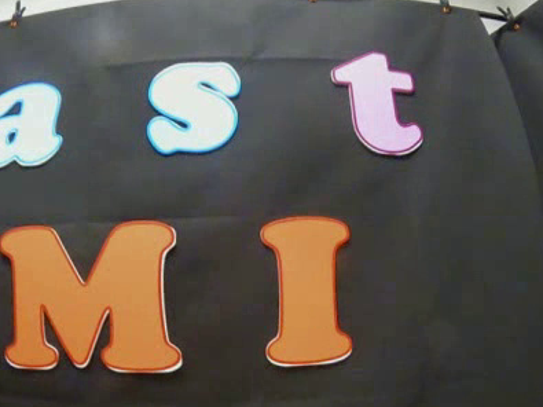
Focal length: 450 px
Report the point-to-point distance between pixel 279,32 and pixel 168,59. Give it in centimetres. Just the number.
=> 26.3
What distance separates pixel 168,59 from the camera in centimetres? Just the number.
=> 91.0
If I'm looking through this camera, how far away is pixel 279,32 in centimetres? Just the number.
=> 95.2
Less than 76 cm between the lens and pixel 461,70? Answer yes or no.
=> No.
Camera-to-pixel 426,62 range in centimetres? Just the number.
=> 98.1
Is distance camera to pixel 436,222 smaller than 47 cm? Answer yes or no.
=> No.
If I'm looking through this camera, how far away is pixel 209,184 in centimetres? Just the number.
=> 82.2
